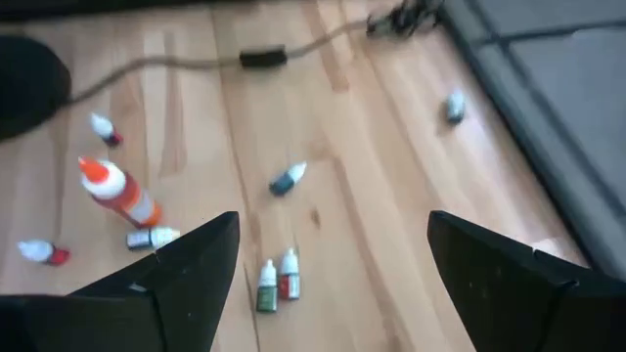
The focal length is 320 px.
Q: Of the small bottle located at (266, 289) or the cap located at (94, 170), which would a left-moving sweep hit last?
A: the cap
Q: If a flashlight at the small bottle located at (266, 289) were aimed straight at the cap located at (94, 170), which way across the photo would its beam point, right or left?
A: left
